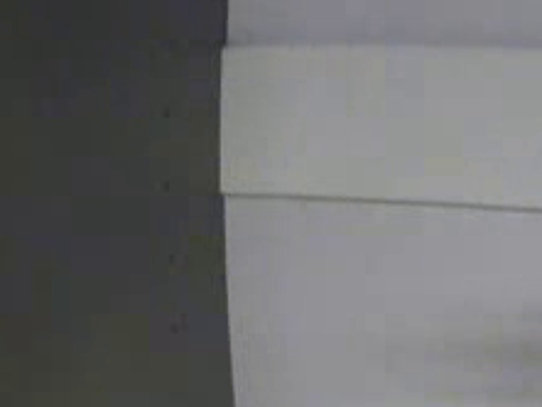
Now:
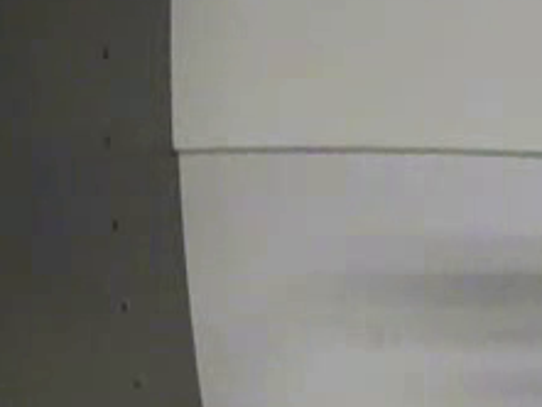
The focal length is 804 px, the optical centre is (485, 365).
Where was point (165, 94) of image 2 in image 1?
[214, 146]
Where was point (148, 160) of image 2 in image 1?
[199, 202]
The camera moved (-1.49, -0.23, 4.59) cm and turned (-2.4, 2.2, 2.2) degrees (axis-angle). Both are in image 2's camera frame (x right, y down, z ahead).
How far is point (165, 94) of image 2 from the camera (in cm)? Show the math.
In image 1: (214, 146)
Lens distortion: too large to triangulate
Depth: about 25.4 cm
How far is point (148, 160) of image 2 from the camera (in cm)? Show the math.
In image 1: (199, 202)
Lens distortion: too large to triangulate
Depth: about 24.9 cm
